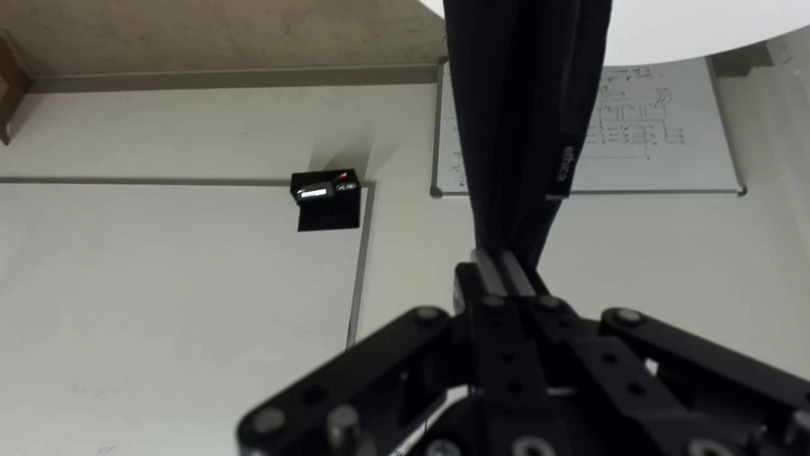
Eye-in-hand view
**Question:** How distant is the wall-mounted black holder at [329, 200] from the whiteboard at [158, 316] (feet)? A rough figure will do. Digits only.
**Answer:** 2

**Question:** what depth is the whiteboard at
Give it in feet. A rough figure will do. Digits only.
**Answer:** 5

